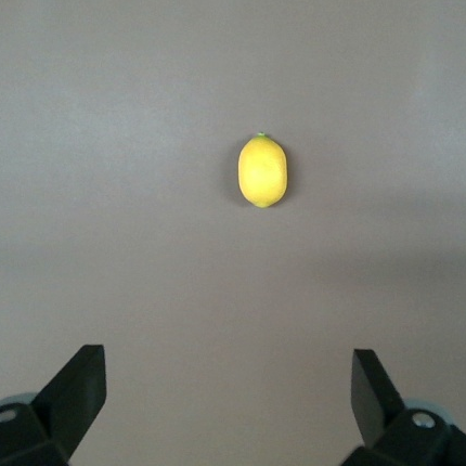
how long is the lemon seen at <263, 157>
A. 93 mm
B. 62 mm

A.

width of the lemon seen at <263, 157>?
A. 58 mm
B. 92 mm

A.

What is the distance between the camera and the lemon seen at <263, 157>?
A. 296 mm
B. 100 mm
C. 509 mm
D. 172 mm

C.

